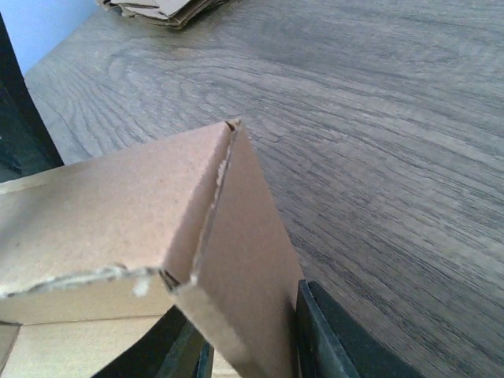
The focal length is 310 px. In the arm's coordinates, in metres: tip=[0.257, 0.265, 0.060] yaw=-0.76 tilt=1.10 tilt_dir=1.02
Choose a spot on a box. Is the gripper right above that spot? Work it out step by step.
Box: pixel (131, 232)
Spot straight below the gripper: (255, 299)
Gap right in the picture ≈ -0.003 m
Gap up in the picture ≈ -0.001 m
Picture right, in the arm's axes = (cos(yaw), sin(yaw)) = (cos(-0.76), sin(-0.76)) = (0.725, -0.689)
Picture up, in the arm's axes = (-sin(yaw), cos(yaw)) = (0.689, 0.725)
Move = gap right × picture right + gap up × picture up = -0.003 × (0.725, -0.689) + (-0.001) × (0.689, 0.725) = (-0.003, 0.001) m
Target = tip + move = (0.257, 0.265) + (-0.003, 0.001) = (0.254, 0.266) m
Distance to move = √((-0.003)² + 0.001²) = 0.003 m
Lined up (within 0.02 m)? 0.003 < 0.02, so yes
